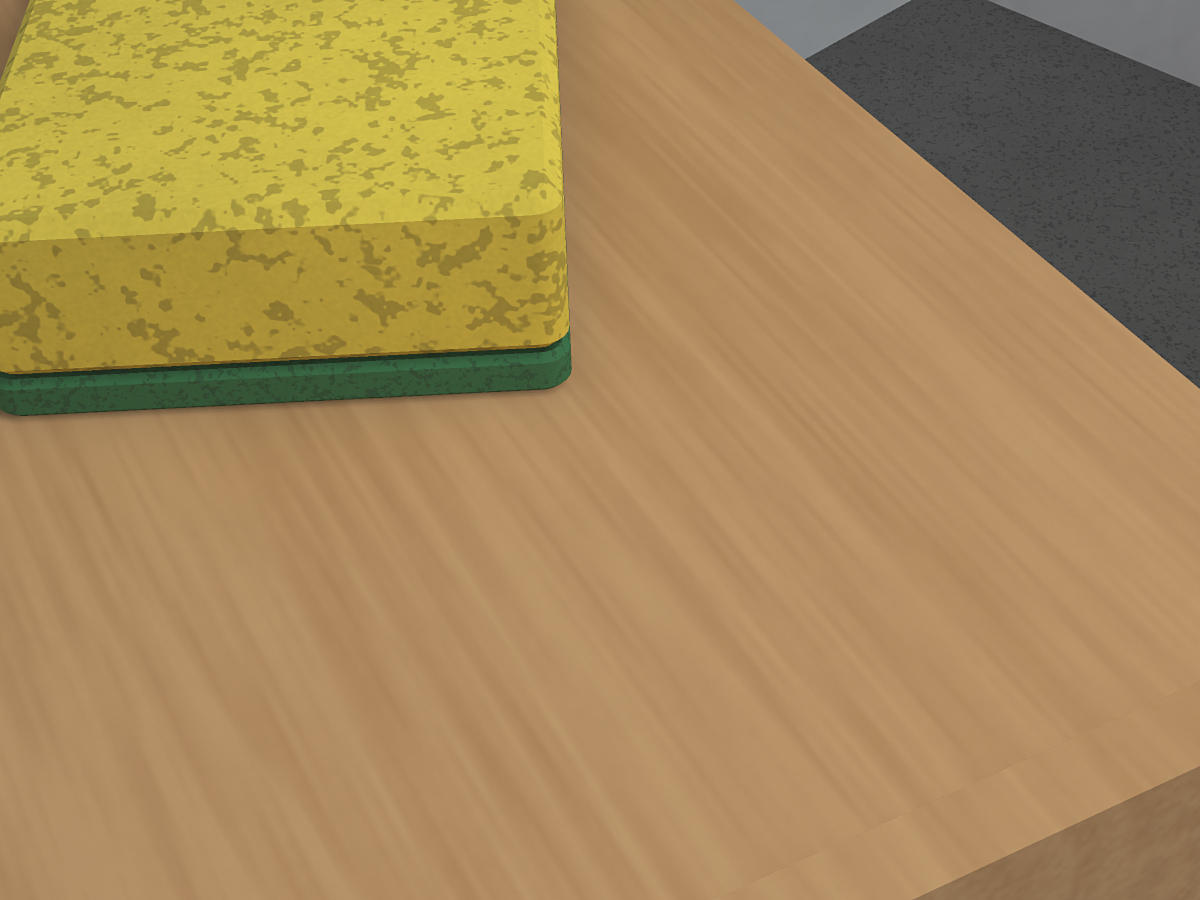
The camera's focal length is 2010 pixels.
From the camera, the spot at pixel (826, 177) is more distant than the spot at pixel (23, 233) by five centimetres.
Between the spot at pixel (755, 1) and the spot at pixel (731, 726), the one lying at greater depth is the spot at pixel (755, 1).
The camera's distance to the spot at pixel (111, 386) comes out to twenty-five centimetres.
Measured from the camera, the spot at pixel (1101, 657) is twenty-two centimetres away.
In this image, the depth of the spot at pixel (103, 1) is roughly twenty-eight centimetres.
